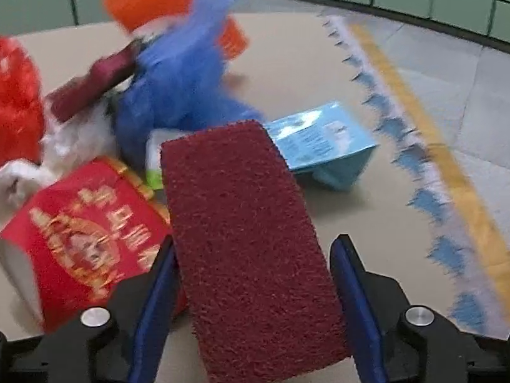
**Hey, how wide's the dark red sponge?
A) 2.2 cm
B) 7.5 cm
C) 4.0 cm**
C

**When you look at this photo, can you tell me which of the two, the blue plastic bag near (175,89) or the dark red sponge, is positioned farther away from the camera that took it?
A) the blue plastic bag
B) the dark red sponge**
A

**How far do you reckon the red plastic bag near (15,120) is from the dark red sponge near (258,284)?
A) 1.9 cm
B) 18.5 cm
C) 4.0 cm
D) 8.7 cm**
B

